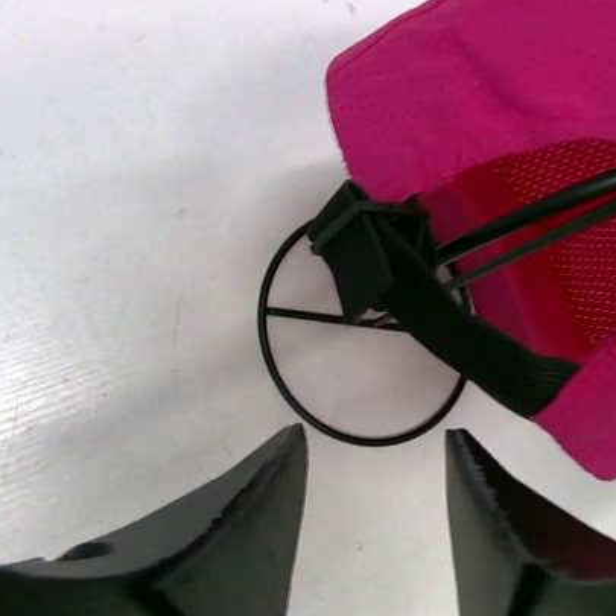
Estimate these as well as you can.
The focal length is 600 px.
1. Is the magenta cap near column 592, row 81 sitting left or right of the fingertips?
Relative to my fingers, the magenta cap near column 592, row 81 is on my right.
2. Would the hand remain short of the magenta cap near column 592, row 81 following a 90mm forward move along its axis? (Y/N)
N
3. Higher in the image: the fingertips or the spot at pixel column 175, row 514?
In the image, the fingertips appear higher than the spot at pixel column 175, row 514.
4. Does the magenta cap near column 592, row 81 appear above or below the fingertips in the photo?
The magenta cap near column 592, row 81 appears above the fingertips in the photo.
